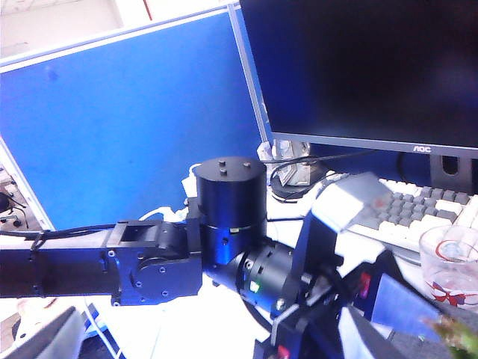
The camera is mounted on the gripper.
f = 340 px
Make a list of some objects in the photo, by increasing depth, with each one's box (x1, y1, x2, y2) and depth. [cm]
1. clear drinking glass: [420, 226, 478, 311]; 46.8 cm
2. black computer monitor: [240, 0, 478, 159]; 47.3 cm
3. gray and white keyboard: [348, 180, 478, 252]; 58.7 cm
4. blue partition panel: [0, 13, 260, 229]; 74.0 cm
5. black office chair: [0, 192, 28, 228]; 297.3 cm

